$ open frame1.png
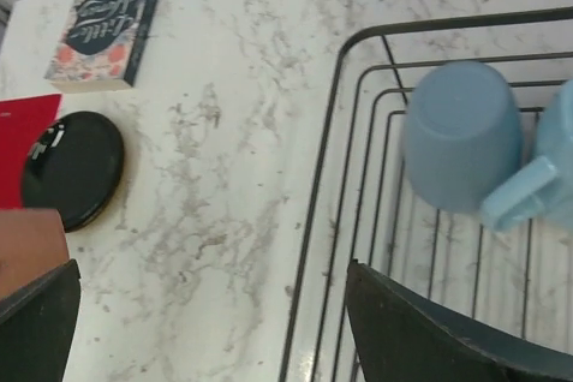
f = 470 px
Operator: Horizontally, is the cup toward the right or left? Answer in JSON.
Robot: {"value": "right"}
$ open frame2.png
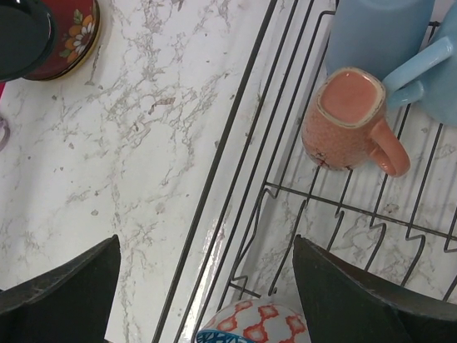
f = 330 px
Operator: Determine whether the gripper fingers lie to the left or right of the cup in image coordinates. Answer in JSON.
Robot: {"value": "left"}
